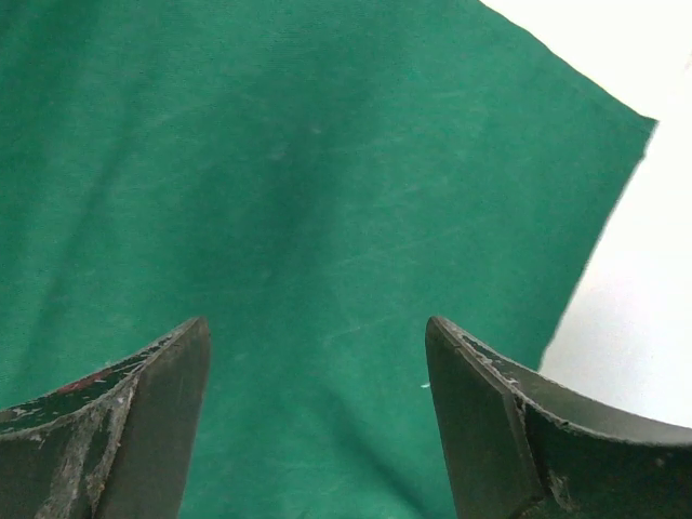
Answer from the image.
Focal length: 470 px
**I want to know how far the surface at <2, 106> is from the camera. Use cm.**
~16 centimeters.

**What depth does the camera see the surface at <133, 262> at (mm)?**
~180 millimeters.

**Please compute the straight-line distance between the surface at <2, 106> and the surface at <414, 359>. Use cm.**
~23 centimeters.

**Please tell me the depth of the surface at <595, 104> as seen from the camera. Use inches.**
~11 inches.

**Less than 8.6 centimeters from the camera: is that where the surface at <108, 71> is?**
No.

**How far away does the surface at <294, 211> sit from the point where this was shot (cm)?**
~22 centimeters.

